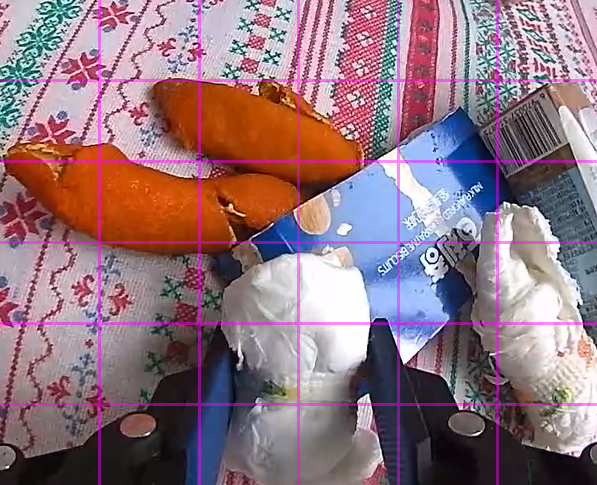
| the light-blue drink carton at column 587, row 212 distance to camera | 13.2 cm |
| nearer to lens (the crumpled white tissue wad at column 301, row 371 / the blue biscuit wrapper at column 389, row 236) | the crumpled white tissue wad |
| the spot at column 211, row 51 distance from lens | 15.8 cm |
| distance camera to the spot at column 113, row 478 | 6.3 cm |
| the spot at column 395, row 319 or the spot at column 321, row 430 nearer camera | the spot at column 321, row 430 |
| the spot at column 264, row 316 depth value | 10.0 cm |
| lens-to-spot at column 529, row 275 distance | 13.0 cm |
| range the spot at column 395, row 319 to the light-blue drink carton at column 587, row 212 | 7.3 cm |
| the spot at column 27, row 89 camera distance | 13.7 cm |
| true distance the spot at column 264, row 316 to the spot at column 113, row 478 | 4.8 cm |
